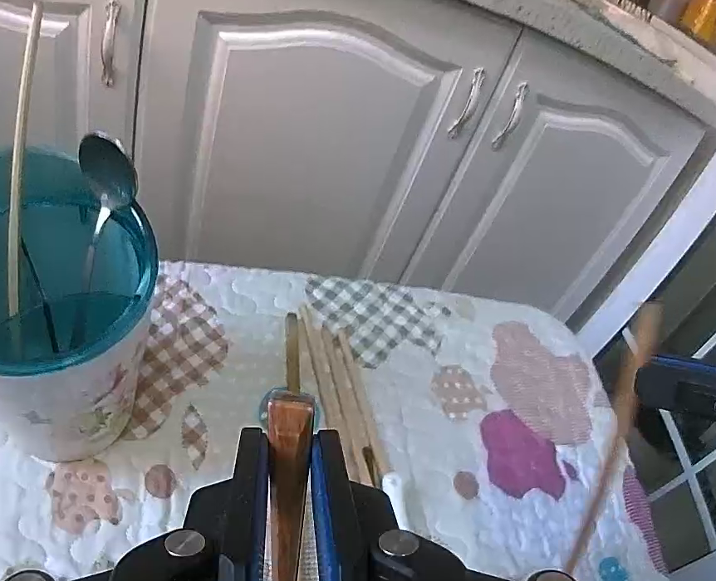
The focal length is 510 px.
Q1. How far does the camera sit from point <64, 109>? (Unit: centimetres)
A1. ~53.2 centimetres

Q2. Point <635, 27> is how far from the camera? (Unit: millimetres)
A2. ~696 millimetres

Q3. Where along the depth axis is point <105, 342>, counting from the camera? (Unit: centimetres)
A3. ~19.5 centimetres

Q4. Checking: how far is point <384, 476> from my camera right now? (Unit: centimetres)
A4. ~31.7 centimetres

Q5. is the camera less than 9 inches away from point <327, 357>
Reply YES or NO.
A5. NO

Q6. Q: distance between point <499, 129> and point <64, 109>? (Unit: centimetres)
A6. ~58.1 centimetres

